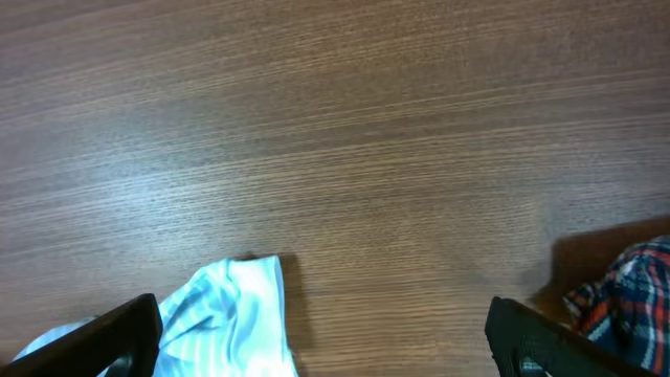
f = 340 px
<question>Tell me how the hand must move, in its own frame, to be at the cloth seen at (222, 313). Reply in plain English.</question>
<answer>To get to the cloth seen at (222, 313): 7.5 cm to the left, 10.2 cm down and 10.0 cm forward.</answer>
